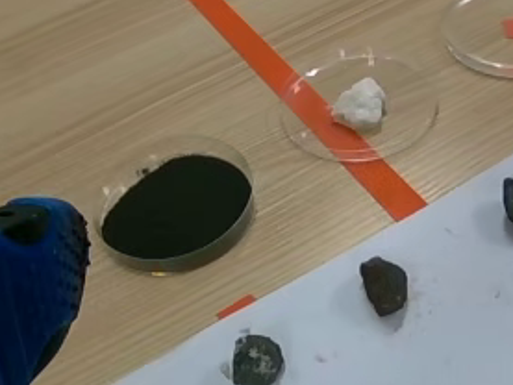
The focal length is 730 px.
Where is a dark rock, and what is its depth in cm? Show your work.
Position in the image: (386, 282)
Endpoints: (377, 258), (395, 311)
Apparent span = √((395 − 377)² + (311 − 258)²) = 56 px
True span ≈ 2.5 cm
Depth = focal length × true span ÷ apparent span = 730 × 2.5 ÷ 56 = 32.6 cm
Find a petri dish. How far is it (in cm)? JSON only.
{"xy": [508, 30], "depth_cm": 45.8}
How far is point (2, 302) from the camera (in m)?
0.096
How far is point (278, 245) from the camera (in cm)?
37.4
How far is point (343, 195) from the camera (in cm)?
39.0
